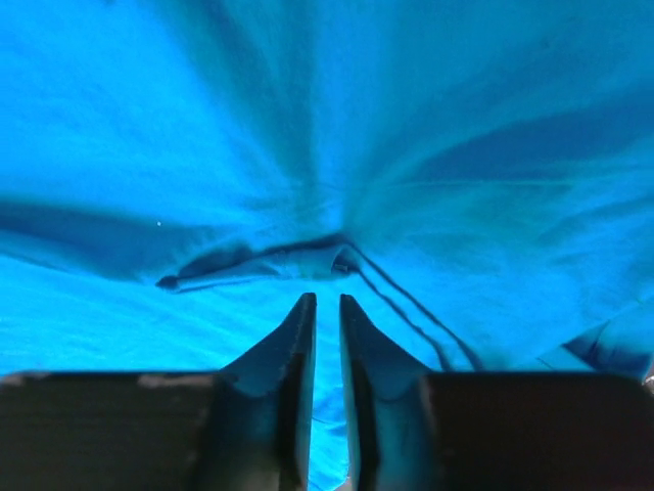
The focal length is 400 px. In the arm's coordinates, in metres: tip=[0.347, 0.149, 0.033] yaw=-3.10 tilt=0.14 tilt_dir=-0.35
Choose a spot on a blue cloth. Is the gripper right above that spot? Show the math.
Blue cloth: at (434, 161)
Spot straight below the gripper: (330, 273)
Offset right in the picture ~ 0.031 m
Offset up in the picture ~ 0.055 m
Picture right, in the arm's axes = (cos(yaw), sin(yaw)) = (cos(-3.10), sin(-3.10)) = (-0.999, -0.042)
Picture up, in the arm's axes = (-sin(yaw), cos(yaw)) = (0.042, -0.999)
Move = offset right * picture right + offset up * picture up = 0.031 * (-0.999, -0.042) + 0.055 * (0.042, -0.999) = (-0.029, -0.056) m
Goal = tip + move = (0.347, 0.149) + (-0.029, -0.056) = (0.318, 0.093) m
Distance to move = sqrt((-0.029)**2 + (-0.056)**2) = 0.063 m
Lined up (within 0.02 m)? 0.063 >= 0.02, so no
